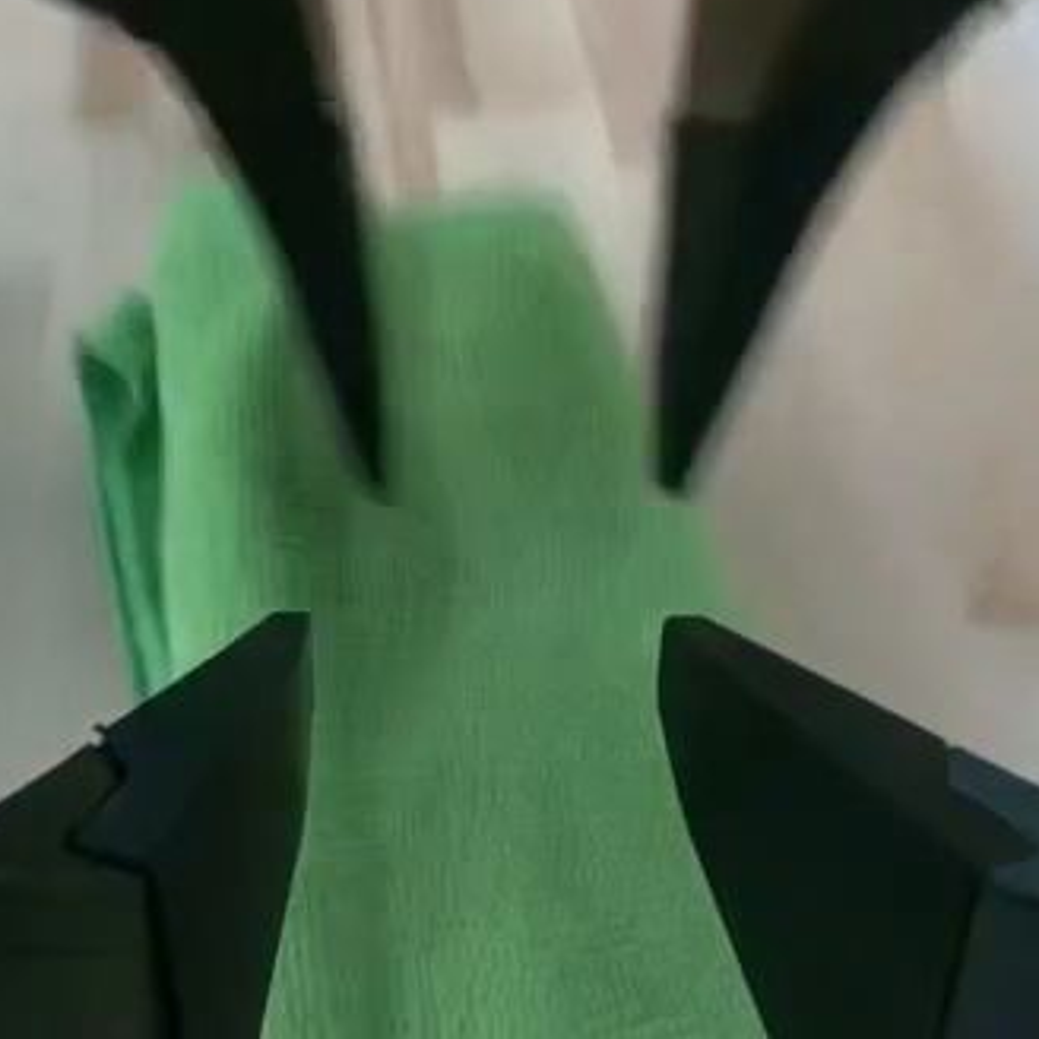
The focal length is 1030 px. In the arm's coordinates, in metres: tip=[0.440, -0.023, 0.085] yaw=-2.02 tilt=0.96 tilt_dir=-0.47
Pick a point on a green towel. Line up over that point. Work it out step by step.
Green towel: pixel (502, 913)
Where the gripper would land: (455, 811)
Error right in the picture: about 0.007 m
Error up in the picture: about -0.014 m
Picture right, in the arm's axes = (cos(yaw), sin(yaw)) = (cos(-2.02), sin(-2.02)) = (-0.434, -0.901)
Picture up, in the arm's axes = (-sin(yaw), cos(yaw)) = (0.901, -0.434)
Move = error right * picture right + error up * picture up = 0.007 * (-0.434, -0.901) + (-0.014) * (0.901, -0.434) = (-0.016, 0.000) m
Goal = tip + move = (0.440, -0.023) + (-0.016, 0.000) = (0.424, -0.023) m
Distance to move = sqrt((-0.016)^2 + 0.000^2) = 0.016 m
Lined up already (within 0.02 m)? 0.016 < 0.02, so yes
